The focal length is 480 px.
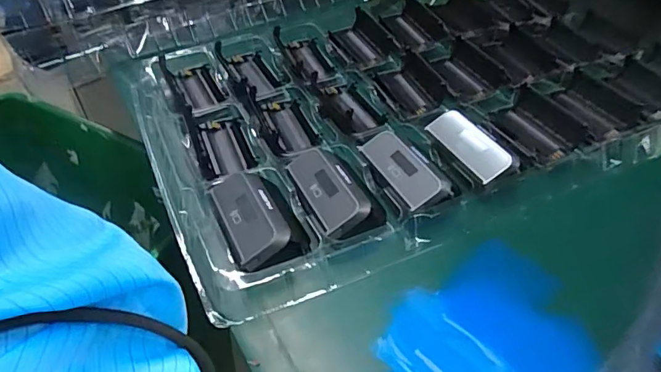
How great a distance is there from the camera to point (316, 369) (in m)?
0.255

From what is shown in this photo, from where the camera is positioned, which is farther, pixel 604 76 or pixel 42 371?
pixel 604 76

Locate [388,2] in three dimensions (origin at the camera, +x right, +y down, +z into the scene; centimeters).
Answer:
(6.7, -21.0, 54.4)

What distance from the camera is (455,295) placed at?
0.293 m

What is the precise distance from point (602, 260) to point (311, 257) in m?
0.181

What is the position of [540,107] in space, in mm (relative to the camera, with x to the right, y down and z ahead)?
(177, -66, 401)

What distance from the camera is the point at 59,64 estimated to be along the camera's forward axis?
0.492 meters

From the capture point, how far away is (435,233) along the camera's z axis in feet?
1.054

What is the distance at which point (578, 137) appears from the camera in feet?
1.225

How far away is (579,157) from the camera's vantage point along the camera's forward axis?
1.197 ft

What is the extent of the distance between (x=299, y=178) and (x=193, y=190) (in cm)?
7.7

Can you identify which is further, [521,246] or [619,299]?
[521,246]

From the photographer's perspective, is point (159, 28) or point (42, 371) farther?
point (159, 28)

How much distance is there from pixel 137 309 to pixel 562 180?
309 mm

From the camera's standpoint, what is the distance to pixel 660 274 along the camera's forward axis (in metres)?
0.283

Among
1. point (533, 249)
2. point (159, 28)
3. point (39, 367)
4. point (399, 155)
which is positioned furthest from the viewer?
point (159, 28)

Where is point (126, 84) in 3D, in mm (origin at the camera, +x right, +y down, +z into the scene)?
(-203, -101, 473)

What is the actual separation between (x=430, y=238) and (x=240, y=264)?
0.413ft

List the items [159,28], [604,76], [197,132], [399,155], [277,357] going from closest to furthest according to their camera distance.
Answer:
[277,357], [399,155], [197,132], [604,76], [159,28]

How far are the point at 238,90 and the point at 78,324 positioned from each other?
29.5 centimetres

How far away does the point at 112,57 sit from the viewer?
0.519 metres

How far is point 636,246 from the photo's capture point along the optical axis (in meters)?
0.299

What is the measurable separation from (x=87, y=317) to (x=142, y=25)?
430mm
